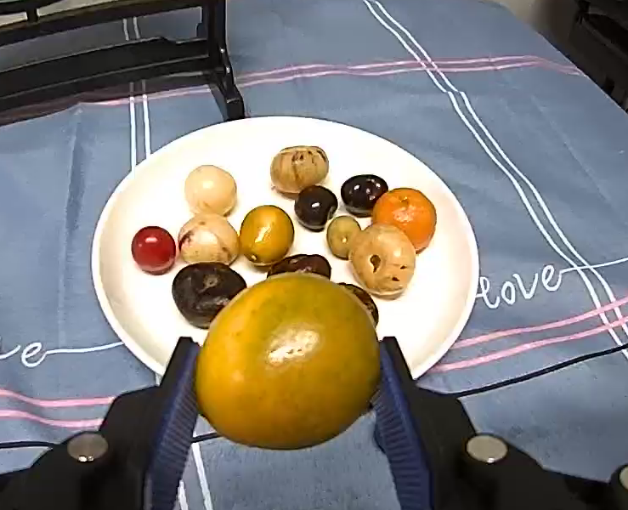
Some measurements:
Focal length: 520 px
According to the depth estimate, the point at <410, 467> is 3.4 inches from the camera.
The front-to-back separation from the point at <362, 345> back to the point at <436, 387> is 8.1 inches.
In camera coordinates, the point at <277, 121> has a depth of 16.6 inches.
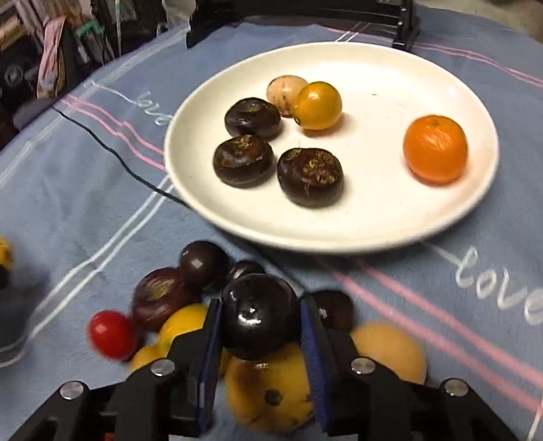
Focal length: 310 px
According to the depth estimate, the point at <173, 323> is 5.5 inches from the camera.
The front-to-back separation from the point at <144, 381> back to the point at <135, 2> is 44.0 inches.
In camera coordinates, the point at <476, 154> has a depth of 7.1 inches.
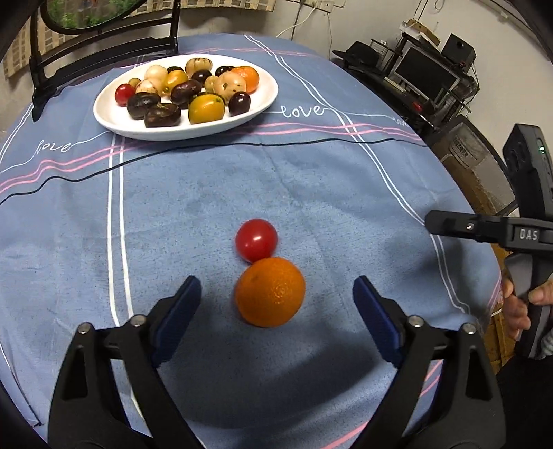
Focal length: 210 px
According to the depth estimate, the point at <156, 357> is 2.3 inches from the camera.
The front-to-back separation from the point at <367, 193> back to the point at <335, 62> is 35.4 inches.
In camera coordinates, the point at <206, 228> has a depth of 6.4 inches.
